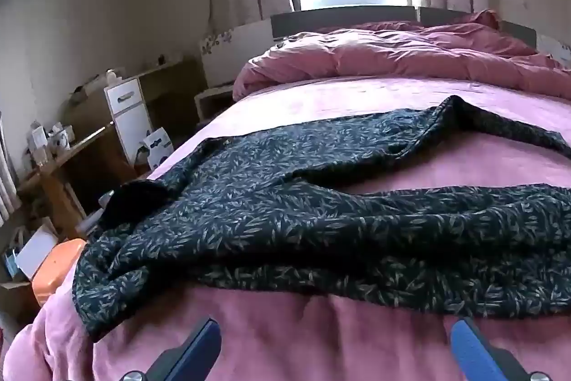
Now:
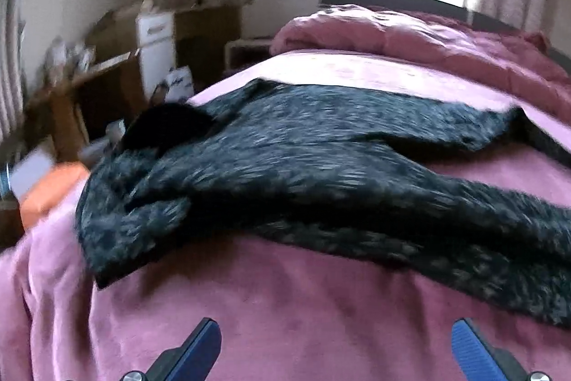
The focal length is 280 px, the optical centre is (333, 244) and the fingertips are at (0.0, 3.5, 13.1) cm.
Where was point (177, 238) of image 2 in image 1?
[145, 296]
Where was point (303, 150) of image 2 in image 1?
[231, 206]
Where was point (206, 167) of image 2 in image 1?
[157, 237]
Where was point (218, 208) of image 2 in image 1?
[169, 269]
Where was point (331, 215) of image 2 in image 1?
[247, 260]
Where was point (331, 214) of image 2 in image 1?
[247, 260]
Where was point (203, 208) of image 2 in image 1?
[161, 270]
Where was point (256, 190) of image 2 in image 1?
[189, 252]
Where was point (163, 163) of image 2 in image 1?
[131, 238]
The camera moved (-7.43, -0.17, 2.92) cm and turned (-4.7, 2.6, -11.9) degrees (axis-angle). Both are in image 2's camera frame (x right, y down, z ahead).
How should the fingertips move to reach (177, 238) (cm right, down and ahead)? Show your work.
Same point in image 1: (145, 296)
Lens distortion: too large to triangulate
Depth ≈ 17.1 cm
Right of the camera ≈ -10.7 cm
Down from the camera ≈ -0.5 cm
From the fingertips = (right, down, depth) - fingertips = (-10.7, -0.5, 17.1) - (0.0, 3.5, 13.1) = (-10.7, -4.0, 4.0) cm
Is that point where the fingertips would close? no
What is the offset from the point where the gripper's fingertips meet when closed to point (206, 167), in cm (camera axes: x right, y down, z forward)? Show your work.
Same point in image 1: (157, 237)
Lens distortion: too large to triangulate
Depth ≈ 18.6 cm
Right of the camera ≈ -9.4 cm
Down from the camera ≈ -5.7 cm
From the fingertips = (right, down, depth) - fingertips = (-9.4, -5.7, 18.6) - (0.0, 3.5, 13.1) = (-9.4, -9.2, 5.5) cm
Is that point where the fingertips would close? no
